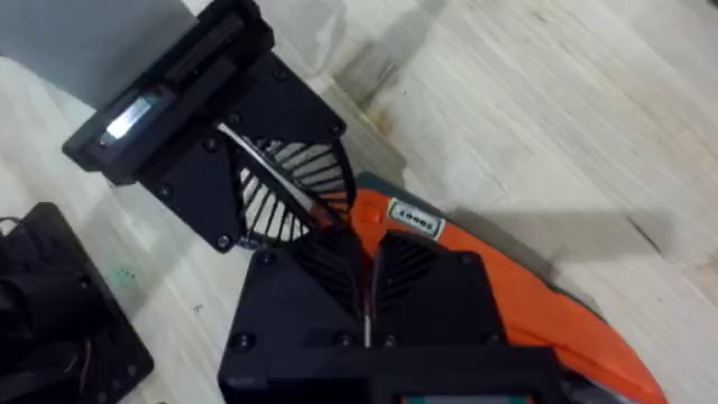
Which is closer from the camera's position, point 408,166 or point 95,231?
point 408,166

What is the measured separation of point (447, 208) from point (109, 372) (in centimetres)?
33.1

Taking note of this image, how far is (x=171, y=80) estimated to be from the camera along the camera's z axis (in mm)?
167

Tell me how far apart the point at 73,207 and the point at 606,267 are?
470mm

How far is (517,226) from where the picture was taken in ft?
0.994

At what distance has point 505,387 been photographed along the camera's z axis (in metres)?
0.099

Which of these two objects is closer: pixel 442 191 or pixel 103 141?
pixel 103 141

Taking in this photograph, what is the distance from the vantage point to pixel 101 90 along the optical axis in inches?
6.22

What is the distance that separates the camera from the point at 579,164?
0.971ft

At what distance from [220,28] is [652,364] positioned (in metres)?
0.331

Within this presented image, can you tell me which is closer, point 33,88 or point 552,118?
point 552,118

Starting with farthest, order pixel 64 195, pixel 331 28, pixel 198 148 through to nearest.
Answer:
1. pixel 64 195
2. pixel 331 28
3. pixel 198 148

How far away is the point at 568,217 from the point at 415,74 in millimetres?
158

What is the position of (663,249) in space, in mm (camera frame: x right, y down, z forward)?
(204, 37, 280)

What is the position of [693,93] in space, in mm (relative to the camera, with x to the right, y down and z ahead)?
(227, -70, 282)

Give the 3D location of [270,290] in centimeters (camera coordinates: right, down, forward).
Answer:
(-3.5, 3.5, 15.3)

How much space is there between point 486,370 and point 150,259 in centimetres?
35.6

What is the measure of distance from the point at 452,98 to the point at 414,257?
18.9 cm

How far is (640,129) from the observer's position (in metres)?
0.288

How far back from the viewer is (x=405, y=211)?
0.232 meters

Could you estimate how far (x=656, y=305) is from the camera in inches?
10.96

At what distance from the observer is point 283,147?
19.9 cm

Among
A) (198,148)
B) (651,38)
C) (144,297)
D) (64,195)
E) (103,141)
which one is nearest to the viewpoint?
(103,141)
